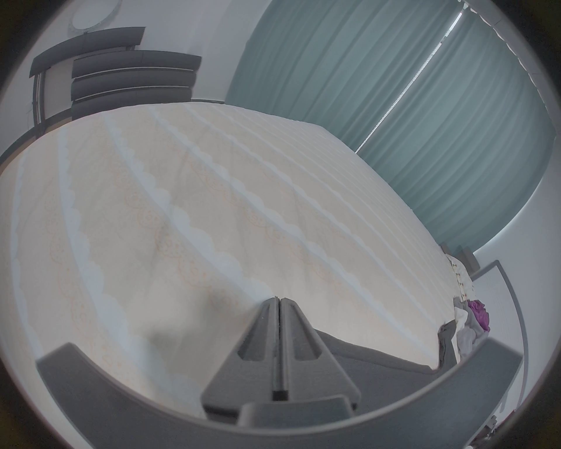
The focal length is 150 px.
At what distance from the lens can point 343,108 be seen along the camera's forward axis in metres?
1.00

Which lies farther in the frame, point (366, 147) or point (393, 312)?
point (366, 147)

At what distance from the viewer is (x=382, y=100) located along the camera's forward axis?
0.81 meters

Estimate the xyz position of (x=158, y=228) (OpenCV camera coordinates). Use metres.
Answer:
(-0.091, 0.003, 0.096)

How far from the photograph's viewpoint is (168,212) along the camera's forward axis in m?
0.11

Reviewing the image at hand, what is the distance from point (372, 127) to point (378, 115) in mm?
109

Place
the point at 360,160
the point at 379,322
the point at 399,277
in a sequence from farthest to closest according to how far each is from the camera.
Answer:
the point at 360,160, the point at 399,277, the point at 379,322

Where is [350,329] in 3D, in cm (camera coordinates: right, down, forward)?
(6.8, 10.1, 11.8)

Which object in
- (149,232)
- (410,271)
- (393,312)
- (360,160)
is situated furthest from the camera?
(360,160)

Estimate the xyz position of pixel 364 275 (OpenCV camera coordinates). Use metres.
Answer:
(0.109, 0.067, 0.175)

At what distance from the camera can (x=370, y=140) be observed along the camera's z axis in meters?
1.01

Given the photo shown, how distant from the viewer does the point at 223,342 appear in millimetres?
74

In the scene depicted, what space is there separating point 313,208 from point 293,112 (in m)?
1.46

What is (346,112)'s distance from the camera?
3.291 ft

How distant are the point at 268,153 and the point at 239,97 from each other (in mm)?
1881

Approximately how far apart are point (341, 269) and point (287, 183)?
0.14m

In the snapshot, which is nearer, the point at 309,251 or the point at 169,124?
the point at 309,251

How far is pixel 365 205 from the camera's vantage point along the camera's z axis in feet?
1.10

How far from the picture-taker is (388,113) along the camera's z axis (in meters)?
0.84

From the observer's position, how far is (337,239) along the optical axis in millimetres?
191

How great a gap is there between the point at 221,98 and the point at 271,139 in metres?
1.92

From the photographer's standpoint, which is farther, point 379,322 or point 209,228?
point 379,322

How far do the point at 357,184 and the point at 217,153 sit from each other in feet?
1.28
